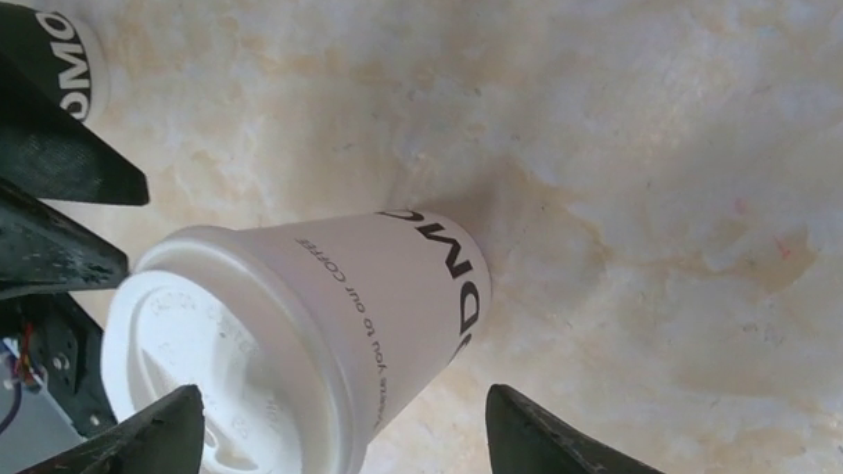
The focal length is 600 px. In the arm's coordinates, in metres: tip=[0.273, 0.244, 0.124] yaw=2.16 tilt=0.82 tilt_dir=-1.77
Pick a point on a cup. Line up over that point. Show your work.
Cup: at (327, 352)
Going straight down, the gripper lands at: (344, 397)
Gap right in the picture ≈ -0.004 m
Gap up in the picture ≈ 0.011 m
Picture right, in the arm's axes = (cos(yaw), sin(yaw)) = (cos(2.16), sin(2.16)) = (-0.556, 0.831)
Picture up, in the arm's axes = (-sin(yaw), cos(yaw)) = (-0.831, -0.556)
Move = gap right × picture right + gap up × picture up = -0.004 × (-0.556, 0.831) + 0.011 × (-0.831, -0.556) = (-0.007, -0.009) m
Target = tip + move = (0.273, 0.244) + (-0.007, -0.009) = (0.266, 0.235) m
Length of the move = √((-0.007)² + (-0.009)²) = 0.011 m
Lined up already (within 0.02 m)? 0.011 < 0.02, so yes
